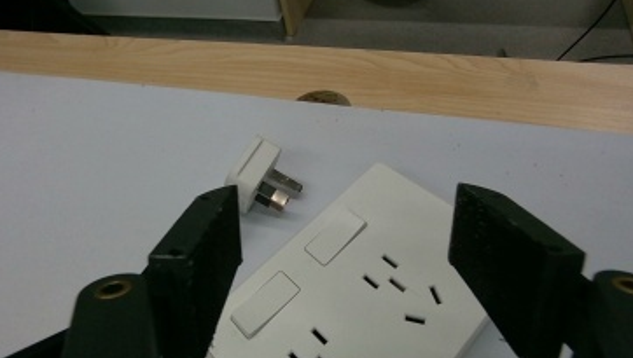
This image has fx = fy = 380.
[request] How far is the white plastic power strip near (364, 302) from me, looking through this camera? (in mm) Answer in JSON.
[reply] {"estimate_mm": 157}
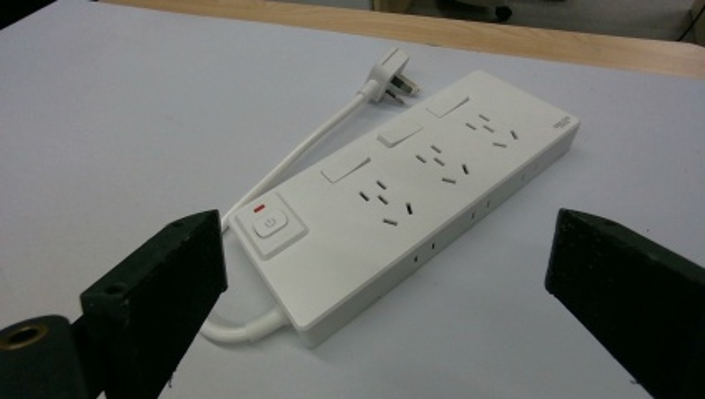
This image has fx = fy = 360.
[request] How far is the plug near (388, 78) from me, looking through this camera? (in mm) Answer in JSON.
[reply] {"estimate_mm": 273}
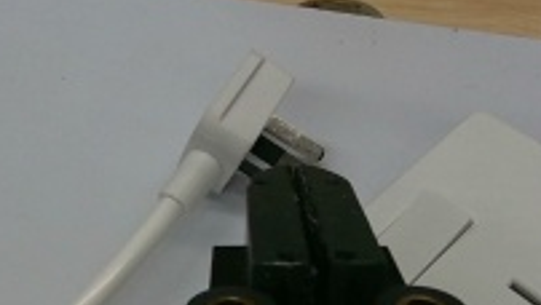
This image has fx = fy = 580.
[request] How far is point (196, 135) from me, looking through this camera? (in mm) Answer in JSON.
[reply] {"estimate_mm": 165}
